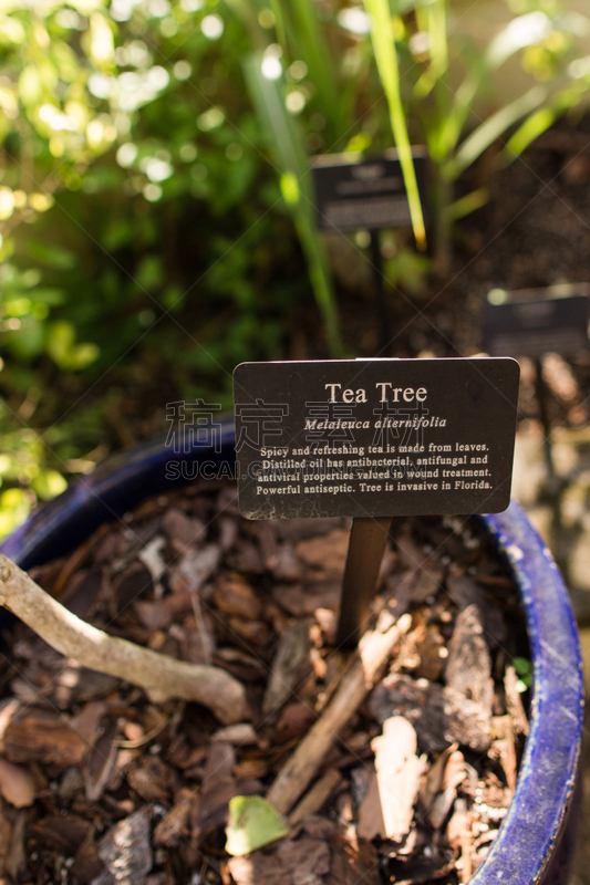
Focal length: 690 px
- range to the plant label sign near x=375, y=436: 25.4 cm
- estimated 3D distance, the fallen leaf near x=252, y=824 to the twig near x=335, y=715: 5.6 cm
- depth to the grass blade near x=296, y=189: 45.7 cm
